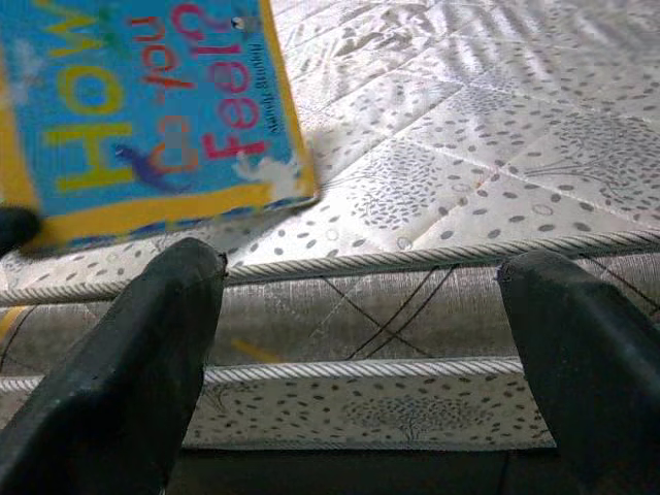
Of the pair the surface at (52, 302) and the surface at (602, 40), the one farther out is the surface at (602, 40).
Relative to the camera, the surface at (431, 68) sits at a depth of 42.1 cm.
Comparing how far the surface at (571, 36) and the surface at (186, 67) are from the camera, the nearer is the surface at (186, 67).
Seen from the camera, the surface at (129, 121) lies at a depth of 24.7 cm.
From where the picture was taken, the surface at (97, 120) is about 23.8 cm away.
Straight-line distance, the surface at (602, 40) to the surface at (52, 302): 50.3 cm.
